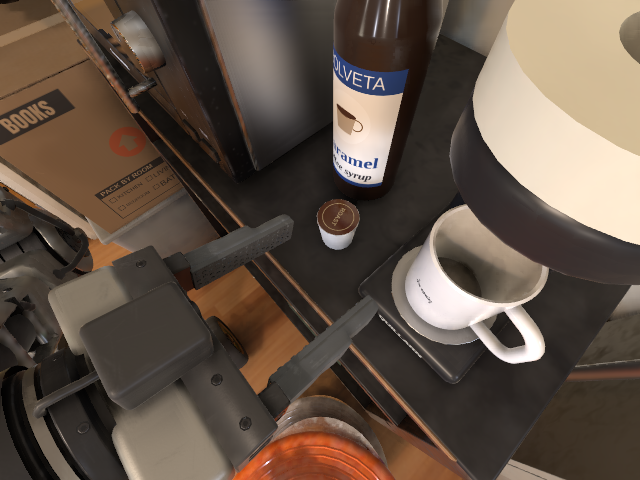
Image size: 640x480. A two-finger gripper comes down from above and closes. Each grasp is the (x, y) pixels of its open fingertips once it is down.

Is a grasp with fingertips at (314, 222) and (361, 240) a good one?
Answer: Yes

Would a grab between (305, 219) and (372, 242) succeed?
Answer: Yes

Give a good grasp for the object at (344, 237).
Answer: [[308, 230], [367, 232]]

